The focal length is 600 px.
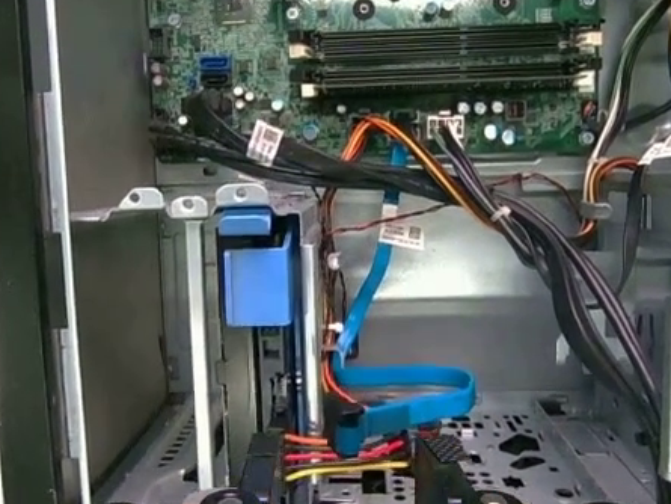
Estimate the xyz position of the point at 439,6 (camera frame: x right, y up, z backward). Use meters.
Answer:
(0.056, 0.133, -0.320)

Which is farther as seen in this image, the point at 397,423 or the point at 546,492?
the point at 546,492

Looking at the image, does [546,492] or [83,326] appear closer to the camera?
[83,326]

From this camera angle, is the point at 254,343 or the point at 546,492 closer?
the point at 254,343

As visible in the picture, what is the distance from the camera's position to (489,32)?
0.317 meters

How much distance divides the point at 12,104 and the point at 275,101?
0.536 ft

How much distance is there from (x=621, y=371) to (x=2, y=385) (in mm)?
222

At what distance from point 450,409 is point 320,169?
11.7cm

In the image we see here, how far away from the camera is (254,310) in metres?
0.202

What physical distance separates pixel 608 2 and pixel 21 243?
0.318 meters

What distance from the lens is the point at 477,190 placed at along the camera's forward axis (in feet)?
0.915

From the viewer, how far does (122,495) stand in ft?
0.782

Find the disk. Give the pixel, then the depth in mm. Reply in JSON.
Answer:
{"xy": [254, 272], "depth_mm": 201}

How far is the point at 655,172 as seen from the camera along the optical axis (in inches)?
10.16

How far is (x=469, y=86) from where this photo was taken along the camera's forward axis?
1.011 feet

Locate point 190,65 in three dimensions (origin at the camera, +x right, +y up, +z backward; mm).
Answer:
(-82, 105, -330)

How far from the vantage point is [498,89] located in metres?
0.321

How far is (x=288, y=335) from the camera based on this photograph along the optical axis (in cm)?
20.9
